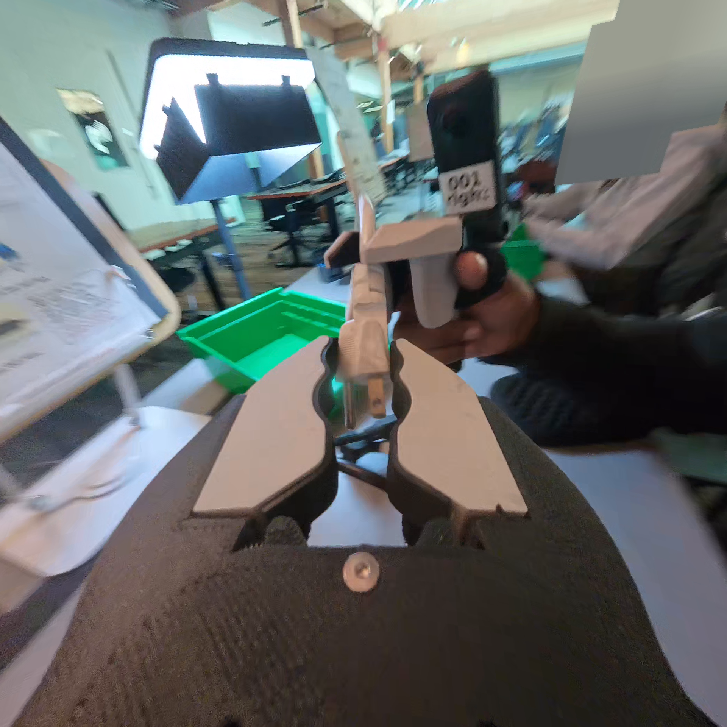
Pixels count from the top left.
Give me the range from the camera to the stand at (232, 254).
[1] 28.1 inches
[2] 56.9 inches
1
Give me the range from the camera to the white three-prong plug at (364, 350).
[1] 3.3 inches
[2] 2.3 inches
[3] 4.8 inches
3
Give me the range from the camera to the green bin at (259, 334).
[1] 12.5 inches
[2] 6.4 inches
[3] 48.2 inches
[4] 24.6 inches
4
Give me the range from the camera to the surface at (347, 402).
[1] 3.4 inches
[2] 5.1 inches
2
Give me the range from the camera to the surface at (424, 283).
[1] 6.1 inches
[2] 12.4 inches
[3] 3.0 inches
1
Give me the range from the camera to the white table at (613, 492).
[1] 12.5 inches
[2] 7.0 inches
1
